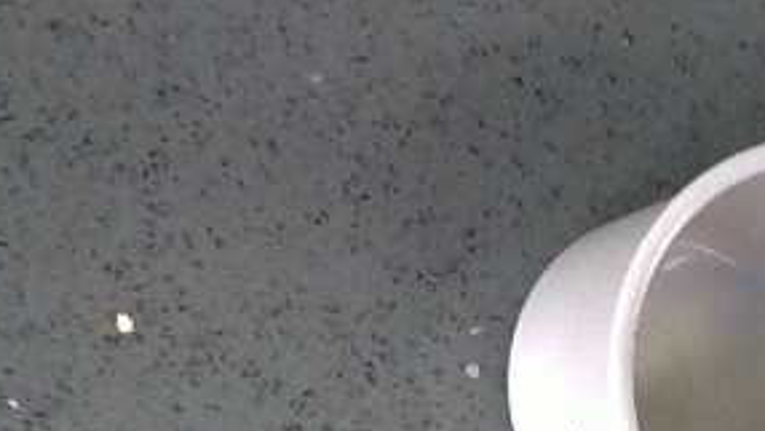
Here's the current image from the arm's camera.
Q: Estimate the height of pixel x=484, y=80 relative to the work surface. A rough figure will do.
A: It's 0 inches up.
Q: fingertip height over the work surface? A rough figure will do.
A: The tips are 6 inches up.
